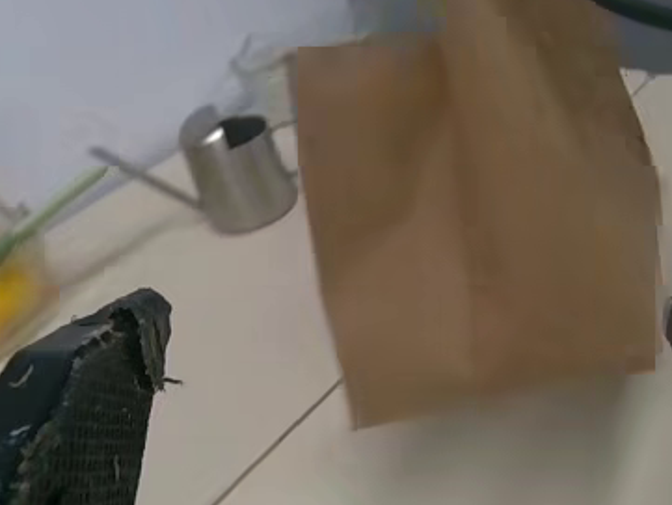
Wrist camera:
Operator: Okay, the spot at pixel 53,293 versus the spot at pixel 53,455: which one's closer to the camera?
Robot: The spot at pixel 53,455.
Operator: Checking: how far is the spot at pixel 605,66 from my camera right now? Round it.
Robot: 23 centimetres.
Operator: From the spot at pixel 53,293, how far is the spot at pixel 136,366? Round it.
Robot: 52 centimetres.
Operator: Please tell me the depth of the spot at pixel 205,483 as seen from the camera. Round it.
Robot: 36 centimetres.
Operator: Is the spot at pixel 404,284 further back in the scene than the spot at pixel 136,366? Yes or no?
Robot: Yes.
